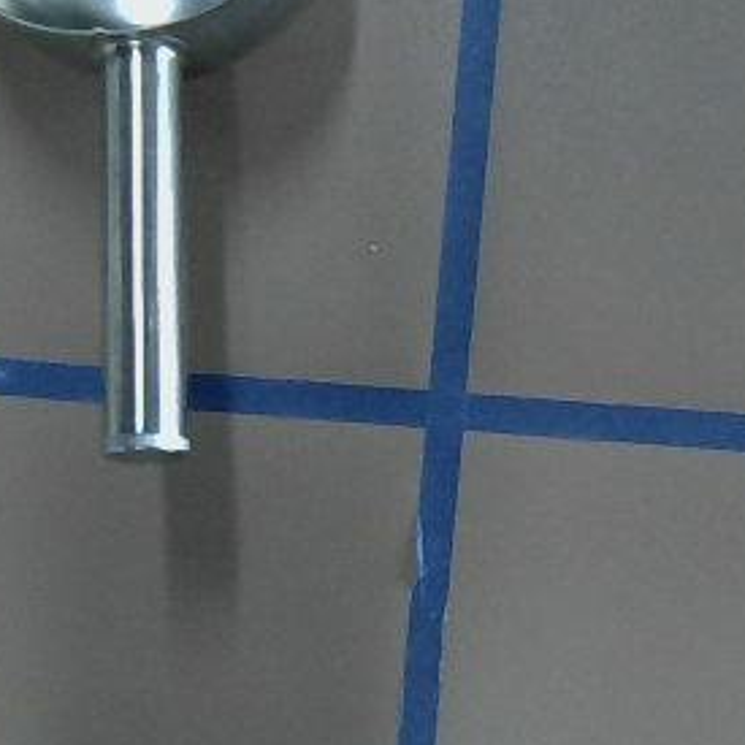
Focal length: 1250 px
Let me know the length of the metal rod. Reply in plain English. The physical length of the metal rod comes to roughly 96 mm.
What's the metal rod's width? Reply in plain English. The metal rod measures 16 mm across.
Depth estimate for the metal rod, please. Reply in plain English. Relative to the camera, the metal rod sits at a depth of 286 mm.
